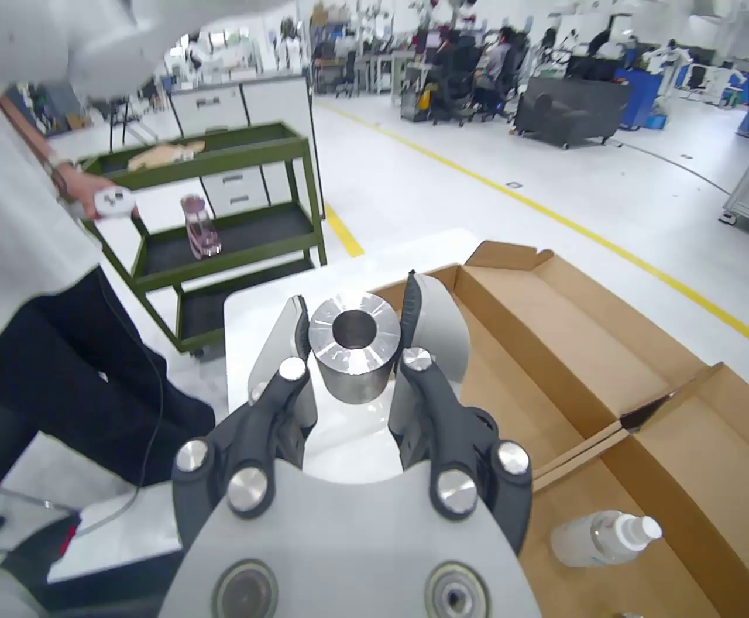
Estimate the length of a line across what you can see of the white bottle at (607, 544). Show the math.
Real size ≈ 4.2 cm
Edge pixels: (602, 511), (610, 565)
Size in pixels = √((610 − 602)² + (565 − 511)²) = 55 px
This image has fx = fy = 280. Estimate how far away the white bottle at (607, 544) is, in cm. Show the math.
Distance from the camera = focal length × real size ÷ size in pixels = 280 × 4.2 ÷ 55 = 21.4 cm
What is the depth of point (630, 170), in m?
2.26
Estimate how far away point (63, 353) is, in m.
0.50
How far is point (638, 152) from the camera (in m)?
2.56
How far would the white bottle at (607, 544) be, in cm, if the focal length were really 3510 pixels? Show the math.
Distance from the camera = focal length × real size ÷ size in pixels = 3510 × 4.2 ÷ 55 = 268.0 cm
